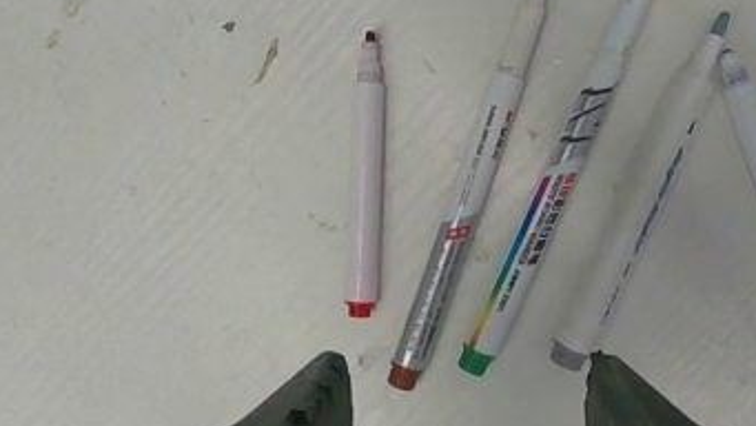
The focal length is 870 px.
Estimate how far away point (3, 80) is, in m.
0.281
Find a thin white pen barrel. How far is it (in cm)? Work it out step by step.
Pixel: (369, 98)
Endpoints: (362, 305), (372, 43)
Size in pixels = sqrt((372 - 362)^2 + (305 - 43)^2) = 262 px
Actual size ≈ 7.9 cm
Depth = focal length * actual size / size in pixels = 870 * 7.9 / 262 = 26.2 cm
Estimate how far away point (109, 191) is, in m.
0.279
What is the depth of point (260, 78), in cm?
27.0
